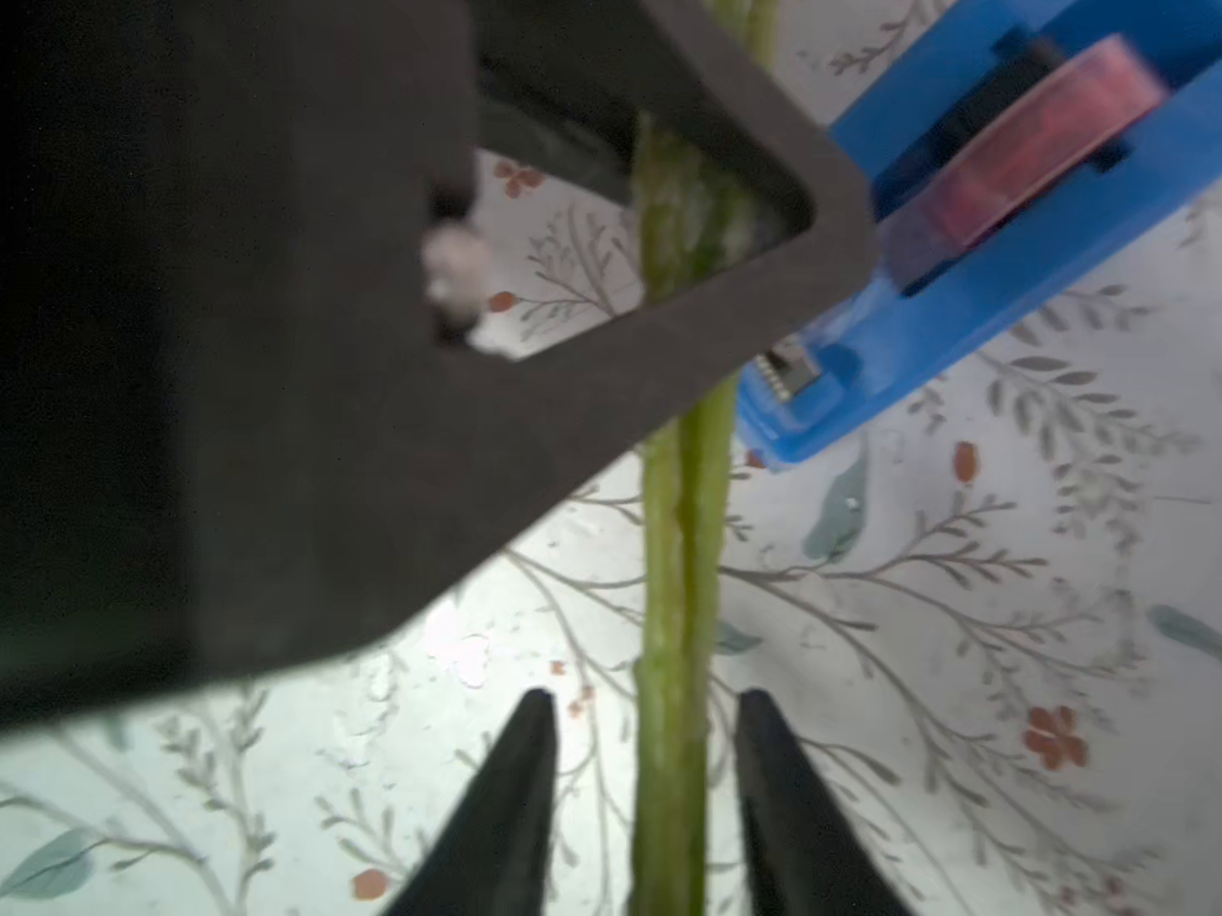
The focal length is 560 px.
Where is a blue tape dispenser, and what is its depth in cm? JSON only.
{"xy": [1110, 72], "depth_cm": 9.2}
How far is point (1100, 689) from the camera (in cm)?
13.2
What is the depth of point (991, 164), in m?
0.10
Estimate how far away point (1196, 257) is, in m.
0.14
